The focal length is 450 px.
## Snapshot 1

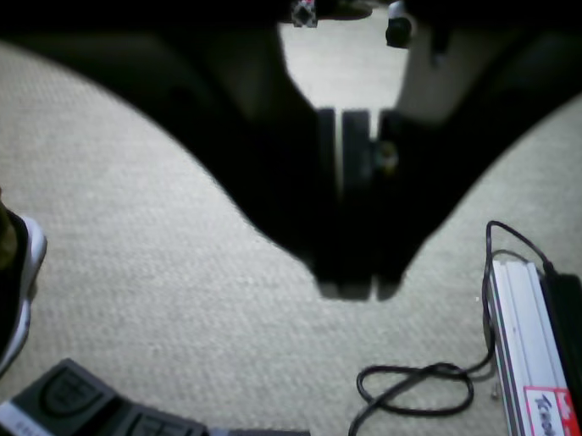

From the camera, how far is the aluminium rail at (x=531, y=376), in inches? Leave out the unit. 20.0
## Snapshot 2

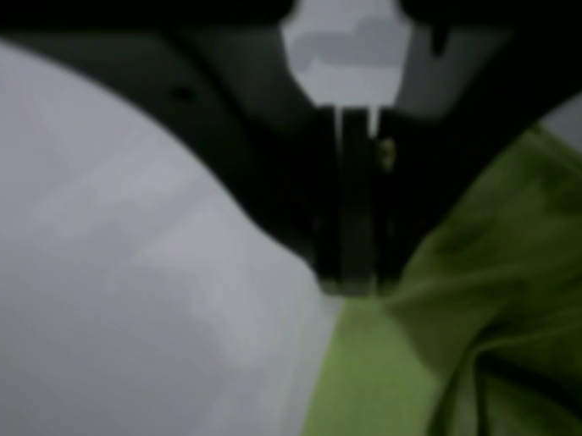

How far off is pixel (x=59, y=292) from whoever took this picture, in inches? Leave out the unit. 7.7
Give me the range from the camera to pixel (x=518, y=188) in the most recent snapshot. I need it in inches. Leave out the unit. 7.7
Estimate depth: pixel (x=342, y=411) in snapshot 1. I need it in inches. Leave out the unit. 22.4
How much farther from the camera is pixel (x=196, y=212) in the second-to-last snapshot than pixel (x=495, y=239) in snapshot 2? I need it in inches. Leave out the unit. 24.9
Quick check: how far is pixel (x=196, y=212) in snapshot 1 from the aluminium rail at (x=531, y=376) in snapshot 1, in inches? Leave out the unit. 23.0
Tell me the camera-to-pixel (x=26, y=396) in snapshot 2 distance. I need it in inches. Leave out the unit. 7.8
